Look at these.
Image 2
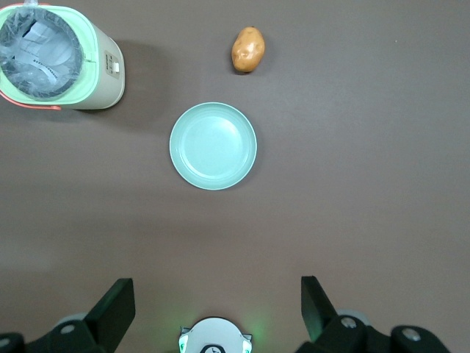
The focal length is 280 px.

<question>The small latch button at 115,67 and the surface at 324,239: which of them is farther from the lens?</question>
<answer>The surface at 324,239.</answer>
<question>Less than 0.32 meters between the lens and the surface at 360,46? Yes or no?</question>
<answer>No.</answer>
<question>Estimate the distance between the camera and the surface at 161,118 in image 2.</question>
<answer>0.655 meters.</answer>
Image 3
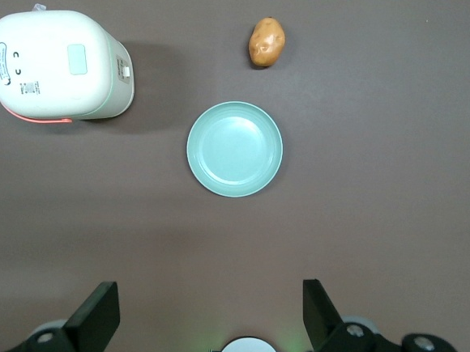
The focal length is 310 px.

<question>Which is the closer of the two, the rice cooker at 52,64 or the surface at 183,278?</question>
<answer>The rice cooker at 52,64.</answer>
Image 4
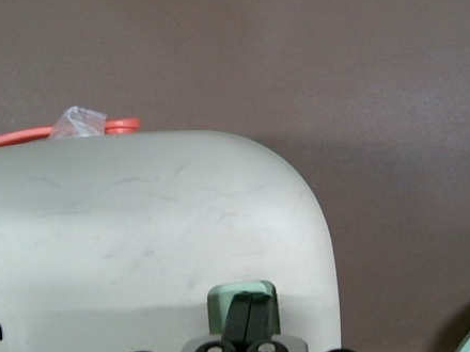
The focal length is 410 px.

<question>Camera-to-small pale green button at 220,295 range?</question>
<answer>0.155 meters.</answer>
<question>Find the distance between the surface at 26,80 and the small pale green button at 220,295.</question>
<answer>0.274 meters.</answer>
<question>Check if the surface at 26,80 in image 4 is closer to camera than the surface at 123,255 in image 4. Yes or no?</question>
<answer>No.</answer>
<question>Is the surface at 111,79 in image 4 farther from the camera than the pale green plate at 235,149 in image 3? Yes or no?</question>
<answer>No.</answer>
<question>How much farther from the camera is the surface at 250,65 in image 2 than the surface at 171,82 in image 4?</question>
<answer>0.264 meters.</answer>
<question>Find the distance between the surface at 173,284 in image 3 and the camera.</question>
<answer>0.707 meters.</answer>
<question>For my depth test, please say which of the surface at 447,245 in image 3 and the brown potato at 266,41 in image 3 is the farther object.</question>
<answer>The surface at 447,245 in image 3.</answer>
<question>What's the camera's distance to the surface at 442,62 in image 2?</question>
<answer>0.638 meters.</answer>
